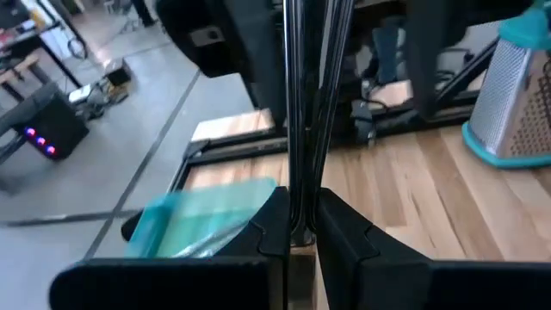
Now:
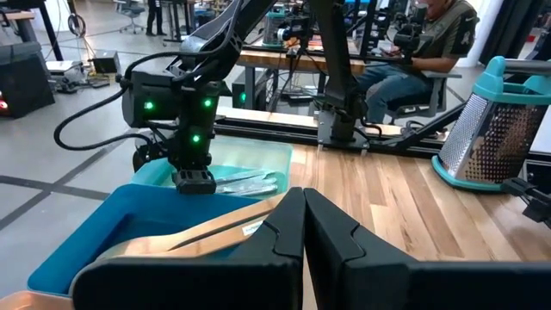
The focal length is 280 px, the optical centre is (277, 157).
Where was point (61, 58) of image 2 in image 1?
[80, 85]
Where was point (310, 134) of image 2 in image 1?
hidden
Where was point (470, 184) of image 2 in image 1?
[521, 162]
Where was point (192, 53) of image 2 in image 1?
moved
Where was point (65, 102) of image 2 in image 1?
[99, 126]
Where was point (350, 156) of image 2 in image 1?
[356, 151]
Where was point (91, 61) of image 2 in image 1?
[105, 77]
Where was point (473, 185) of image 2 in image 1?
[525, 162]
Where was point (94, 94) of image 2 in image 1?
[120, 108]
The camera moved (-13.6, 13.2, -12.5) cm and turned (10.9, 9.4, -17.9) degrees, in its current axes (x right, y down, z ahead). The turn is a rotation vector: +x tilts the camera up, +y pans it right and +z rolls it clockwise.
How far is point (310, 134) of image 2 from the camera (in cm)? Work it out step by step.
In image 1: hidden, so can't triangulate
Depth ≈ 75.5 cm
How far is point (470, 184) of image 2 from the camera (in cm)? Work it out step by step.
In image 1: (521, 162)
Lens distortion: small
With the camera's turn undone = (521, 162) rotated by (-10.9, -9.4, 17.9) degrees = (439, 275)
Parallax in y = 275 - 184 = 91 px
Pixels from centre = 275 - 157 = 118 px
Depth = (focal length · move down - pixels from centre · move ahead) / parallax = (280 · 13.2 - 118 · (-12.5)) / 91 = (3696 - (-1475)) / 91 = 5171 / 91 = 56.8 cm
